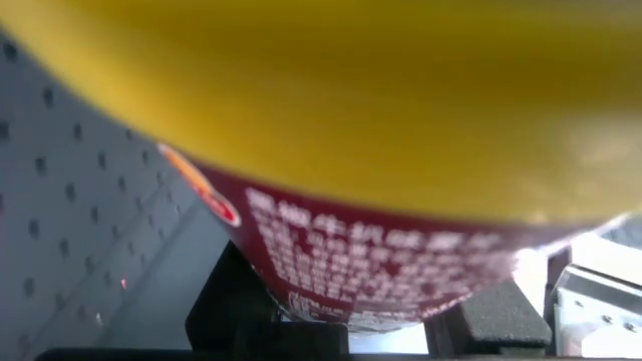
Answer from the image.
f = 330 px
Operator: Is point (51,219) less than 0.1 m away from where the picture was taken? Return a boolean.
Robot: false
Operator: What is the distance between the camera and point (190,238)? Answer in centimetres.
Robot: 29.8 cm
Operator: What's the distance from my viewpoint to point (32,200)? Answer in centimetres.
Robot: 16.6 cm
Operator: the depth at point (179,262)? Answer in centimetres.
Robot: 28.4 cm
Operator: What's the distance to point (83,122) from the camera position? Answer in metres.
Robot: 0.179 m
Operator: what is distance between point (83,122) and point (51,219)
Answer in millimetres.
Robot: 55 mm
